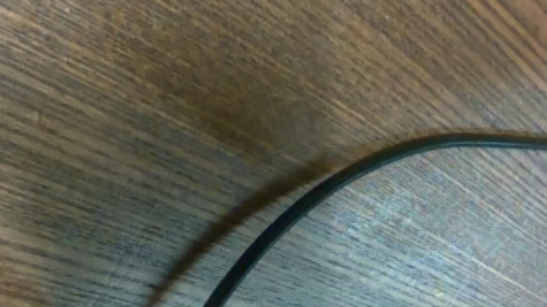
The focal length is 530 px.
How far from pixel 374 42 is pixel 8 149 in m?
0.077

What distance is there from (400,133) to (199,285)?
59 mm

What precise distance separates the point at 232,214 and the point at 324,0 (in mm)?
48

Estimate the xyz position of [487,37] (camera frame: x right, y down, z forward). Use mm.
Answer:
(51, -27, 132)

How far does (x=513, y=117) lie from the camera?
0.145 m

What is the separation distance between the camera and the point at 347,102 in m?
0.118

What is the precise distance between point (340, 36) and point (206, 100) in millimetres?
32

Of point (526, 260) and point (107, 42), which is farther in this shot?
point (526, 260)

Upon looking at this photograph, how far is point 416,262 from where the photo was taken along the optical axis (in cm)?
14.5

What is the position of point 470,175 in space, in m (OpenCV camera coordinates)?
(0.051, 0.006, 0.144)

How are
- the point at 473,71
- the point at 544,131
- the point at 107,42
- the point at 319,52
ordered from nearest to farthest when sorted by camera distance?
the point at 107,42, the point at 319,52, the point at 473,71, the point at 544,131

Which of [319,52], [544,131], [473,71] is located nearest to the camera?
[319,52]

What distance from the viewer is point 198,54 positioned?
0.322 ft

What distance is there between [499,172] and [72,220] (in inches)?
4.43

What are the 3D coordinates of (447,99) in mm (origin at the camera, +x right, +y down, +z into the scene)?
(41, -13, 131)

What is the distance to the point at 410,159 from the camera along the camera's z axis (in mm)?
132

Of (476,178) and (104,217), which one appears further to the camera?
(476,178)

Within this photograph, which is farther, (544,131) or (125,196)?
(544,131)

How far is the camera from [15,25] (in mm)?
82

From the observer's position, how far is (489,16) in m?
0.130

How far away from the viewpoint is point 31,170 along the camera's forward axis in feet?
0.294

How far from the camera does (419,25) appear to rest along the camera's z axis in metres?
0.121
